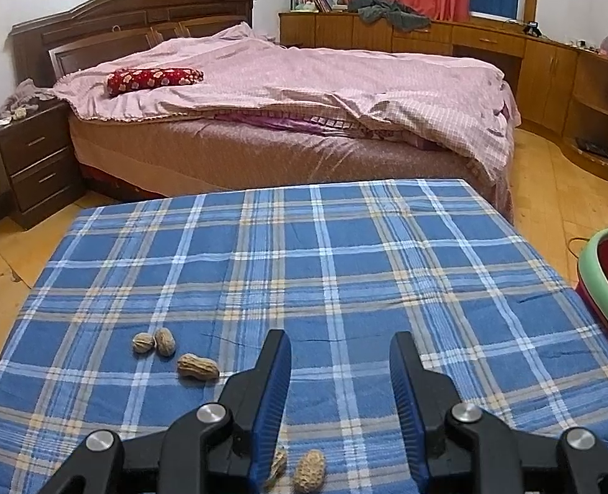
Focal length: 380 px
### In the actual world, the pink cover at x=299, y=92 is how far from the blue plaid tablecloth at x=349, y=255?
0.85 m

### Compute the depth of pixel x=238, y=16 in camera coordinates.
2.73 m

### Depth reading at pixel x=475, y=68?
1.68 m

### Is the dark nightstand at x=32, y=162 at a shallower depth than the pink cover at x=299, y=92?
no

### Would pixel x=425, y=35 be more than 6 m from the camera in this shot?
no

